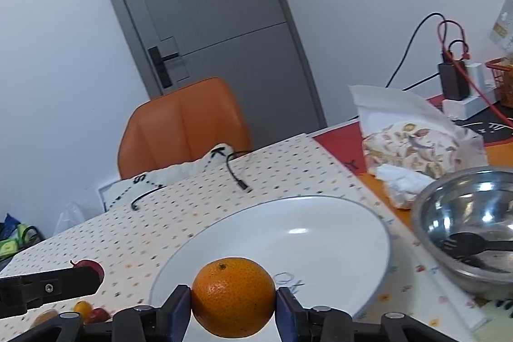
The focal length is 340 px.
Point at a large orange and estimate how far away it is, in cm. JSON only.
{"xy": [234, 292], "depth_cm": 12.7}
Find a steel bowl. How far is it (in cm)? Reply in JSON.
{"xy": [491, 202], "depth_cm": 22.9}
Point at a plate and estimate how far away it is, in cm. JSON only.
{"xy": [324, 247], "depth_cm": 30.0}
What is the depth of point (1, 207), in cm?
179.9
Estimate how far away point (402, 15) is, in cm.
78.6
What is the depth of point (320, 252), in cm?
30.0
